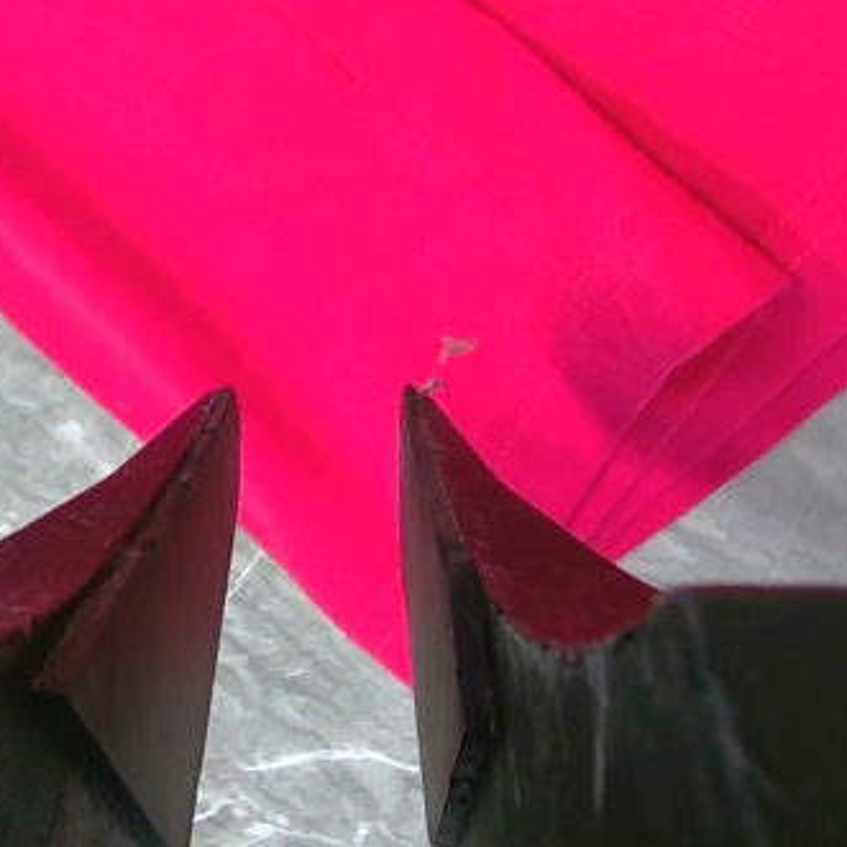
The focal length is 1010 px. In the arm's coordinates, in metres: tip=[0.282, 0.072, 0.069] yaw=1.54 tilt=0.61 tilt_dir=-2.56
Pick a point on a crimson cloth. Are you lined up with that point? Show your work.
Crimson cloth: pixel (582, 55)
Where the gripper would land, going straight down: (433, 284)
Gap right in the picture ≈ 0.026 m
Gap up in the picture ≈ 0.046 m
Picture right, in the arm's axes = (cos(yaw), sin(yaw)) = (cos(1.54), sin(1.54)) = (0.031, 1.000)
Picture up, in the arm's axes = (-sin(yaw), cos(yaw)) = (-1.000, 0.031)
Move = gap right × picture right + gap up × picture up = 0.026 × (0.031, 1.000) + 0.046 × (-1.000, 0.031) = (-0.045, 0.027) m
Target = tip + move = (0.282, 0.072) + (-0.045, 0.027) = (0.237, 0.099) m
Length of the move = √((-0.045)² + 0.027²) = 0.052 m
Lined up (within 0.02 m)? 0.052 ≥ 0.02, so no
